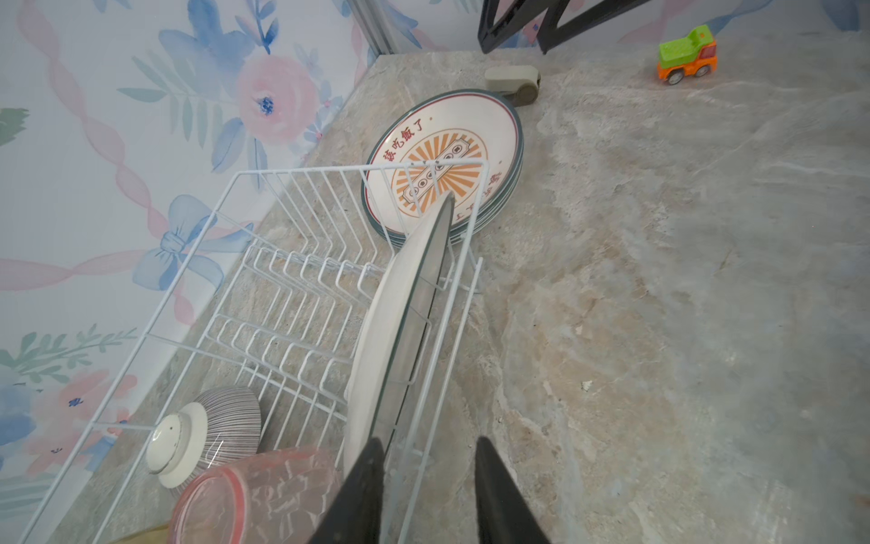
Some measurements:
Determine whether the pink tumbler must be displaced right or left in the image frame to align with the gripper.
Right

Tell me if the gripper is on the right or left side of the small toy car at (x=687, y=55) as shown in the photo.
Left

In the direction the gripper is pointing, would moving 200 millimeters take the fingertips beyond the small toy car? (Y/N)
N

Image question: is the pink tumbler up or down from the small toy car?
Down

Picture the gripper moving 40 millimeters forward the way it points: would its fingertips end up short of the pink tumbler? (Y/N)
Y

